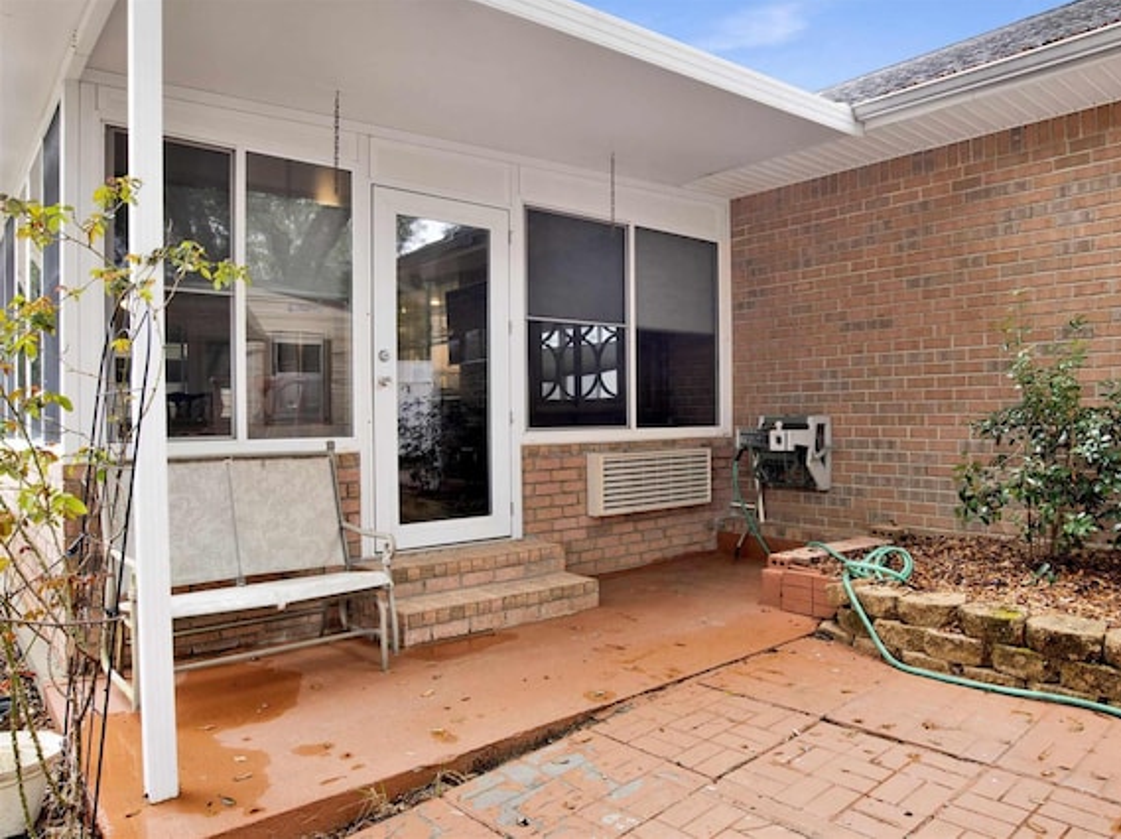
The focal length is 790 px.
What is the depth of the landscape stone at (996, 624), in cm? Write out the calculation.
Edges: (958, 619), (1025, 627)
True size ≈ 29.1 cm
Apparent size = √((1025 − 958)² + (627 − 619)²) = 67 px
Depth = focal length × true size / apparent size = 790 × 29.1 / 67 = 343.1 cm
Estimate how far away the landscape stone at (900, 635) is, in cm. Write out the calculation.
Edges: (875, 628), (926, 630)
True size ≈ 23.8 cm
Apparent size = √((926 − 875)² + (630 − 628)²) = 51 px
Depth = focal length × true size / apparent size = 790 × 23.8 / 51 = 368.7 cm
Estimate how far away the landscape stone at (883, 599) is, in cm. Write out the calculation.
Edges: (854, 591), (905, 591)
True size ≈ 24.7 cm
Apparent size = 905 − 854 = 51 px
Depth = focal length × true size / apparent size = 790 × 24.7 / 51 = 382.6 cm
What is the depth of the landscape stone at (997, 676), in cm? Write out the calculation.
Edges: (963, 671), (1023, 681)
True size ≈ 26.2 cm
Apparent size = √((1023 − 963)² + (681 − 671)²) = 61 px
Depth = focal length × true size / apparent size = 790 × 26.2 / 61 = 339.3 cm
